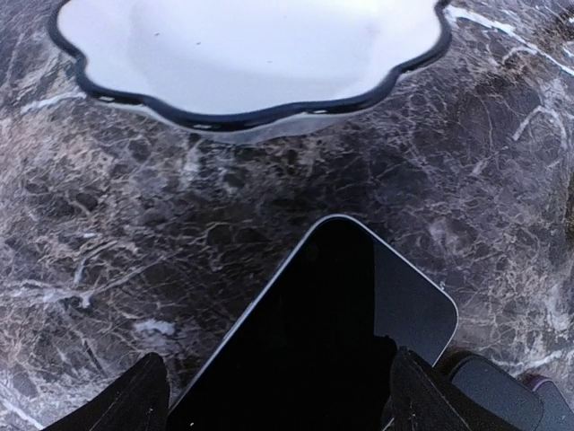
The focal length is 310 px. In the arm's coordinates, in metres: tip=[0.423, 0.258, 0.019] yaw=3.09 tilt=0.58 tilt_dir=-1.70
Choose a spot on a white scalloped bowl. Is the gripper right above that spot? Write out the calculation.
White scalloped bowl: pixel (224, 67)
Where the gripper would land: (279, 367)
Gap right in the image ≈ -0.021 m
Gap up in the image ≈ 0.108 m
Image right, in the arm's axes = (cos(yaw), sin(yaw)) = (cos(3.09), sin(3.09)) = (-0.999, 0.052)
Image up, in the arm's axes = (-sin(yaw), cos(yaw)) = (-0.052, -0.999)
Move = gap right · image right + gap up · image up = -0.021 · (-0.999, 0.052) + 0.108 · (-0.052, -0.999) = (0.015, -0.109) m
Goal = tip + move = (0.423, 0.258) + (0.015, -0.109) = (0.438, 0.149) m
Length of the move = √(0.015² + (-0.109)²) = 0.110 m
Lined up (within 0.02 m)? 0.110 ≥ 0.02, so no
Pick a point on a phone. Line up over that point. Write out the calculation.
Phone: pixel (301, 364)
Where the gripper would land: (279, 367)
Gap right in the image ≈ 0.008 m
Gap up in the image ≈ 0.001 m
Image right, in the arm's axes = (cos(yaw), sin(yaw)) = (cos(3.09), sin(3.09)) = (-0.999, 0.052)
Image up, in the arm's axes = (-sin(yaw), cos(yaw)) = (-0.052, -0.999)
Move = gap right · image right + gap up · image up = 0.008 · (-0.999, 0.052) + 0.001 · (-0.052, -0.999) = (-0.008, -0.001) m
Goal = tip + move = (0.423, 0.258) + (-0.008, -0.001) = (0.415, 0.257) m
Length of the move = √((-0.008)² + (-0.001)²) = 0.008 m
Lined up to begin with (within 0.02 m)? 0.008 < 0.02, so yes
